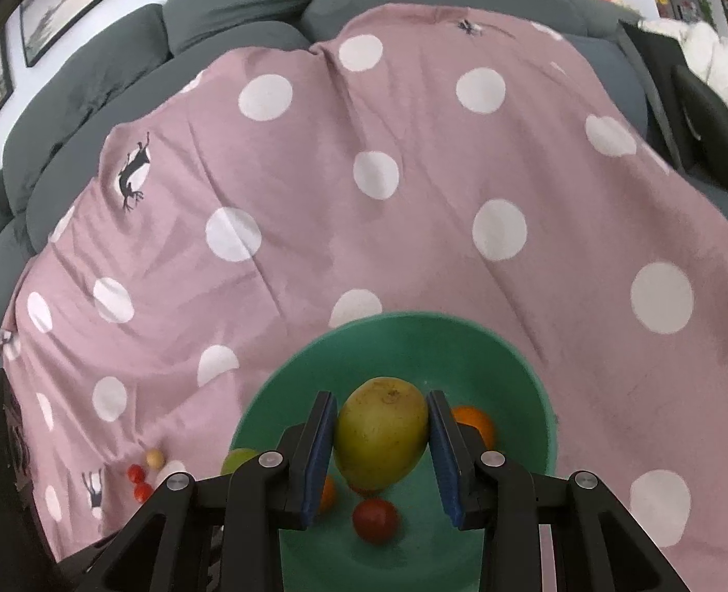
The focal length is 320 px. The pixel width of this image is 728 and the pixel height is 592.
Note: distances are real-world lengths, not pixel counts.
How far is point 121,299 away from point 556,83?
62.7 centimetres

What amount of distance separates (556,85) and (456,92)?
135 millimetres

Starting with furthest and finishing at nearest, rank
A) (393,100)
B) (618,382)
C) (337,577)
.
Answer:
(393,100) > (618,382) > (337,577)

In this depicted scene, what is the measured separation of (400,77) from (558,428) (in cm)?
43.3

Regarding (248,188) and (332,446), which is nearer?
(332,446)

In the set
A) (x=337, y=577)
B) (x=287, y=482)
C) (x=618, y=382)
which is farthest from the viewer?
(x=618, y=382)

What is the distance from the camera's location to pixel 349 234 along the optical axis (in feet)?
1.321

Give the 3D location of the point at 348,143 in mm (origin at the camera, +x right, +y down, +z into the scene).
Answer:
(-22, -194, 374)

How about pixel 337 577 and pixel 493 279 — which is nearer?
pixel 337 577

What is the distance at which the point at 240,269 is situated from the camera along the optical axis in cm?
37.1

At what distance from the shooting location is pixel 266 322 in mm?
400

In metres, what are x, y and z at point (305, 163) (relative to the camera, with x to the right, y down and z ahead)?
(-0.072, -0.160, 0.358)

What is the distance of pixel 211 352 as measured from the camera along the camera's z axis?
0.397 metres

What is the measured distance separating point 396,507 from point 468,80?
0.461 m

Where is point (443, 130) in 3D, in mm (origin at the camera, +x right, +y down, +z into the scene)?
(95, -206, 348)

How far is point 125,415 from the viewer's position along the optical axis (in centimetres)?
33.9

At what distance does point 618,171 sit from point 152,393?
0.640 metres

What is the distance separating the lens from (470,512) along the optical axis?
60 millimetres

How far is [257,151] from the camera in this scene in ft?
1.092

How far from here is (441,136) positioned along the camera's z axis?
35.1cm

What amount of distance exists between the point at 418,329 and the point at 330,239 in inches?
8.30

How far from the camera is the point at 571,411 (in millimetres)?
213
